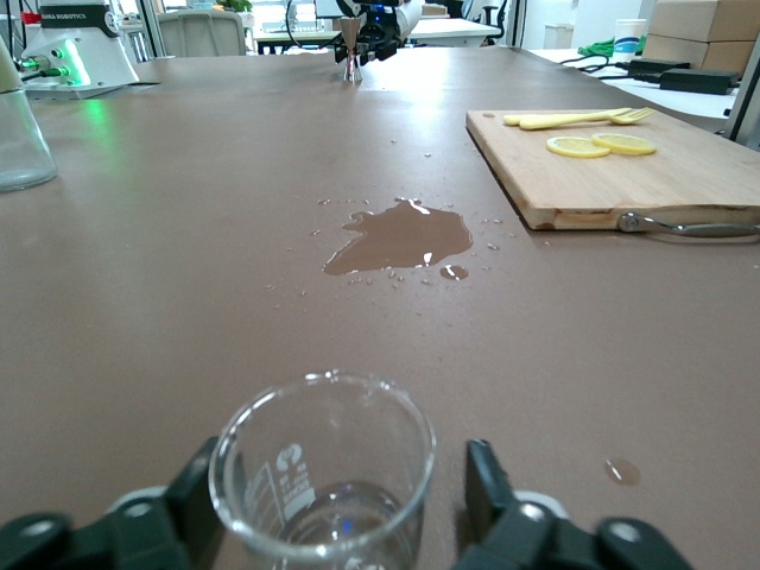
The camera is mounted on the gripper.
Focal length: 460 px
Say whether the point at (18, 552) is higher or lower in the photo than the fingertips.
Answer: Lower.
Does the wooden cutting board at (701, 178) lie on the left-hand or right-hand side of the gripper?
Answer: right
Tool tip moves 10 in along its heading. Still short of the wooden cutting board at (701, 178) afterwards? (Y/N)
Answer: N.
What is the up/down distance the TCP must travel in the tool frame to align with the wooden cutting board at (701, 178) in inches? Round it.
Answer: up by 5
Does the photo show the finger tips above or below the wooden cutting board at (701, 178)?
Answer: Below.
